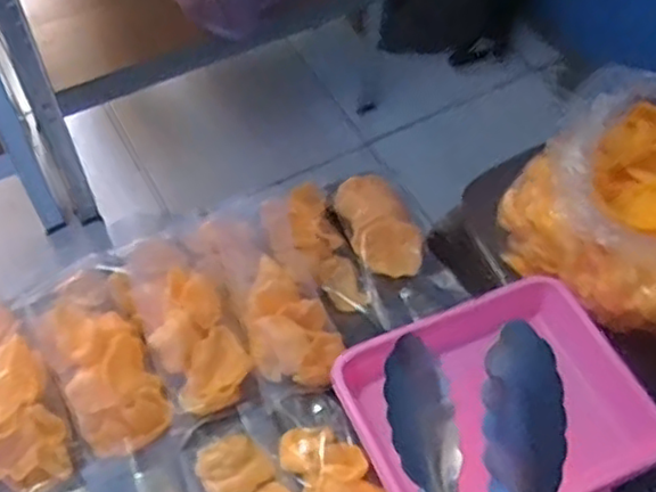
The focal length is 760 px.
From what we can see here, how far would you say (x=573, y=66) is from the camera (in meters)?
1.616

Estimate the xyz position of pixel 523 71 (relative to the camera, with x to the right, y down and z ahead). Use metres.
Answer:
(0.402, -0.361, 1.592)

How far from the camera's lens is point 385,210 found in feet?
2.500

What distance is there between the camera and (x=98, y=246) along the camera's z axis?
1.359 m

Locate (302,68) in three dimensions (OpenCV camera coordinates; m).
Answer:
(-0.052, -0.356, 1.520)

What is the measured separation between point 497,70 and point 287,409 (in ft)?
3.670

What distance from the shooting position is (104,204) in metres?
1.367

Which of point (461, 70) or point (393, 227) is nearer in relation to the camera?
point (393, 227)

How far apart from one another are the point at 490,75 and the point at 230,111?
21.24 inches

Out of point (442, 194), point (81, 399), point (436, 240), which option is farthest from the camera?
point (442, 194)

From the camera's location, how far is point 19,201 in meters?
1.305

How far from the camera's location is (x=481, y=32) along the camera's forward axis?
156.9 centimetres

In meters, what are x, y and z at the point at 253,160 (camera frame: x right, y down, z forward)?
(-0.154, -0.177, 1.547)

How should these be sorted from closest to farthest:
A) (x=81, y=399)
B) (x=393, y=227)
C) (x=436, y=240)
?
(x=81, y=399)
(x=393, y=227)
(x=436, y=240)

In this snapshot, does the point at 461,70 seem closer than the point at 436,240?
No

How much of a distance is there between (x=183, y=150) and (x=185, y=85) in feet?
0.422

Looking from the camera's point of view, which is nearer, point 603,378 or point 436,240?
point 603,378

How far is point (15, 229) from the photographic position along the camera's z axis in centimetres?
130.0

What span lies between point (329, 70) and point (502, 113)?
14.15 inches

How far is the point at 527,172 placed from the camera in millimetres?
720

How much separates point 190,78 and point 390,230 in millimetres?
863

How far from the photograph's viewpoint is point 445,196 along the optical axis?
151.6 cm

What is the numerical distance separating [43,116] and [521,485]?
101.9 cm
